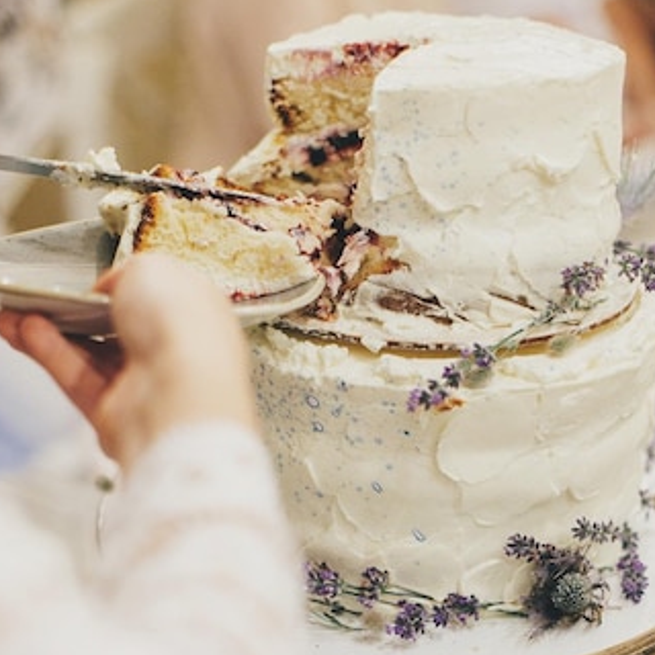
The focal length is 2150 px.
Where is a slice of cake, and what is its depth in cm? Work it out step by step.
Location: (228, 232)
Opposite edges: (101, 213), (336, 250)
Size in the image = sqrt((336 - 101)**2 + (250 - 213)**2) = 238 px
Real size ~ 11.1 cm
Depth = focal length * real size / size in the image = 2150 * 11.1 / 238 = 100.3 cm
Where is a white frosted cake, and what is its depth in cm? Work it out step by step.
Location: (451, 320)
Opposite edges: (408, 19), (488, 608)
Size in the image = sqrt((488 - 408)**2 + (608 - 19)**2) = 594 px
Real size ~ 28.6 cm
Depth = focal length * real size / size in the image = 2150 * 28.6 / 594 = 103.5 cm
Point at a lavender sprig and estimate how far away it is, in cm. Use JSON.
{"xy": [551, 314], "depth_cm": 102.4}
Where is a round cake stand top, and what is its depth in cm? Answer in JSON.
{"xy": [545, 651], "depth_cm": 102.7}
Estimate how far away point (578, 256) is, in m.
1.05
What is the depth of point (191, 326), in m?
0.80
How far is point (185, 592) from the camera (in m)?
0.74
